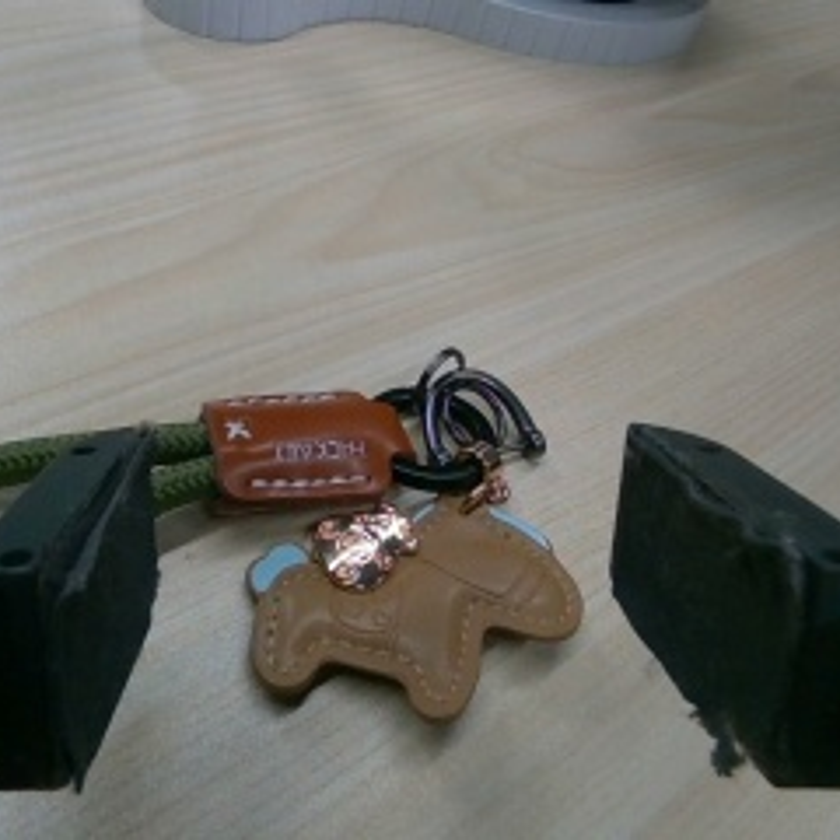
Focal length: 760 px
If you rotated this photo by 180 degrees, would the tan leather tag at pixel <306, 446> be the lower of the two, compared with the tan leather animal-shaped charm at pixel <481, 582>?
A) yes
B) no
Answer:
A)
If the picture were rotated 90 degrees clockwise, would the tan leather animal-shaped charm appear above or below the tan leather tag at pixel <306, 446>?
A) above
B) below
Answer:
B)
If the tan leather animal-shaped charm were spun around to face directly toward the tan leather tag at pixel <306, 446>, which side of the picture would it be facing, left or right?
A) right
B) left
Answer:
B)
If the image is revealed gradually from the bottom up, which of the tan leather tag at pixel <306, 446> or the tan leather animal-shaped charm appears last?
A) the tan leather tag
B) the tan leather animal-shaped charm
Answer:
A)
